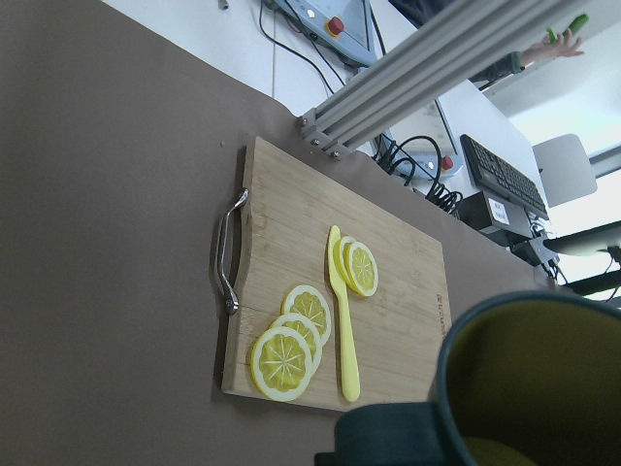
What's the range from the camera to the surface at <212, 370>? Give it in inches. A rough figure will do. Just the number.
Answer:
14
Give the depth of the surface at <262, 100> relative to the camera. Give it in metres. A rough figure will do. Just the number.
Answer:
0.49
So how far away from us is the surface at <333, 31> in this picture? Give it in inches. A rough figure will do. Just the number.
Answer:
32
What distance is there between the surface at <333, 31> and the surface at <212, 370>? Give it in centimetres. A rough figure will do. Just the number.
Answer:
67
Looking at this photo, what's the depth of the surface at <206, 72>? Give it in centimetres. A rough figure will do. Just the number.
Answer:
44
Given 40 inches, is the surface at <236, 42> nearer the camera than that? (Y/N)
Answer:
Y.
